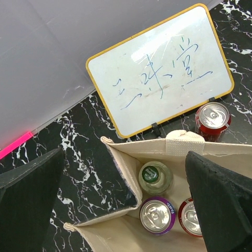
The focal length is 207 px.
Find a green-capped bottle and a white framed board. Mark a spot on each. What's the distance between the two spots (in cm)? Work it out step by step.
Green-capped bottle: at (155, 177), depth ≈ 32.8 cm
White framed board: at (161, 73), depth ≈ 47.8 cm
Offset in the image plane ≈ 20.8 cm
Depth offset = 47.8 - 32.8 = 15.0 cm
Distance = √(offset in the image plane² + depth offset²) = √(20.8² + 15.0²) = 25.6 cm
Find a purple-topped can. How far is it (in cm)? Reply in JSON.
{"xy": [156, 215], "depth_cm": 35.8}
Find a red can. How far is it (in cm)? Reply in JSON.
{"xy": [190, 218], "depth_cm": 34.2}
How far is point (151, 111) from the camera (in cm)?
49.7
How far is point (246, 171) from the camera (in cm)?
27.5
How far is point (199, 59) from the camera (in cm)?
46.7
